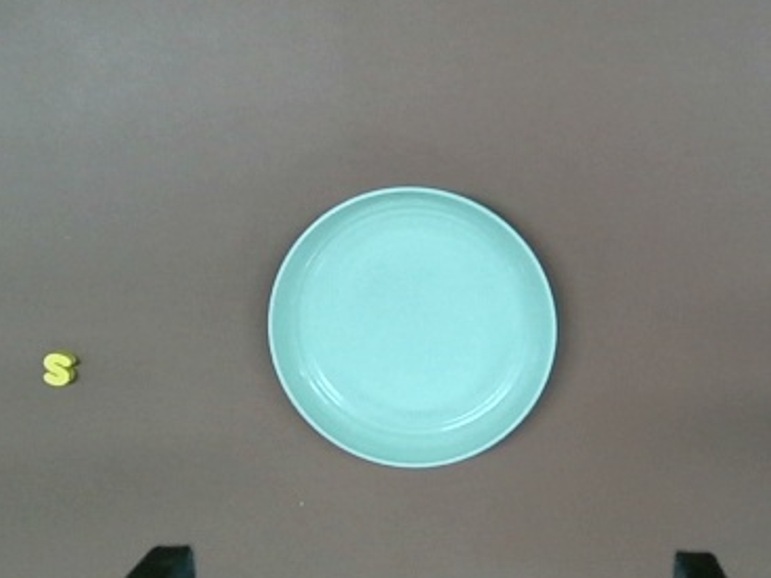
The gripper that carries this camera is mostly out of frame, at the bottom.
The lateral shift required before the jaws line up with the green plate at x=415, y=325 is 4 centimeters to the left.
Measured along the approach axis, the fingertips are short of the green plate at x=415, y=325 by 41 centimeters.
